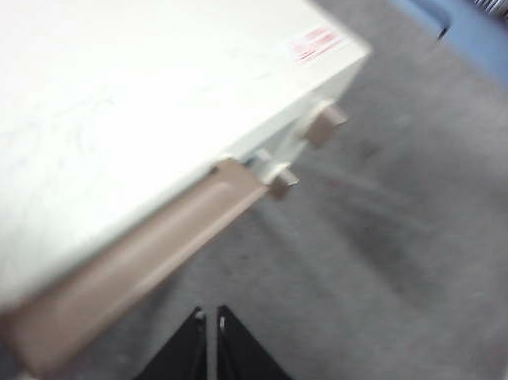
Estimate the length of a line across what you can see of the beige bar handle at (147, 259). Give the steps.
Real size ~ 13.3 cm
Opposite edges: (13, 352), (260, 182)
Size in pixels = sqrt((260 - 13)**2 + (352 - 182)**2) = 300 px
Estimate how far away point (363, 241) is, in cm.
49.4
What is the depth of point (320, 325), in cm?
42.2
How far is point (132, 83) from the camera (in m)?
0.223
